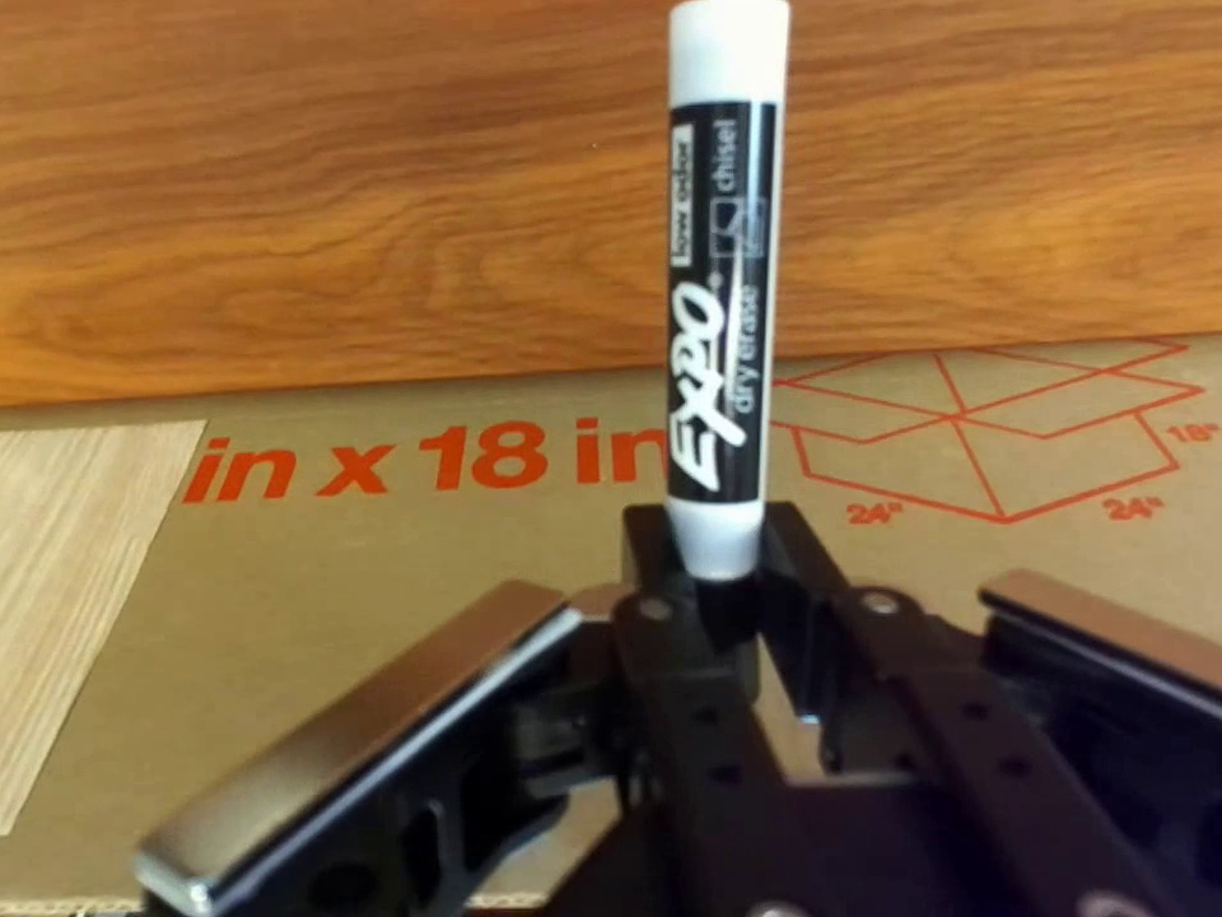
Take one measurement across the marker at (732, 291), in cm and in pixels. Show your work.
Real size ≈ 1.6 cm
Edge pixels: (670, 291), (776, 292)
Size in pixels = √((776 − 670)² + (292 − 291)²) = 106 px
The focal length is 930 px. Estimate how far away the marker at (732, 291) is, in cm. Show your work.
Depth = focal length × real size / size in pixels = 930 × 1.6 / 106 = 14.0 cm
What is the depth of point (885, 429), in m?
0.28
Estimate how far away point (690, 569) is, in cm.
15.6
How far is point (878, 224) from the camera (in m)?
0.27
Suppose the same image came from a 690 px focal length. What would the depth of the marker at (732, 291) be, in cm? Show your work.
Depth = focal length × real size / size in pixels = 690 × 1.6 / 106 = 10.4 cm
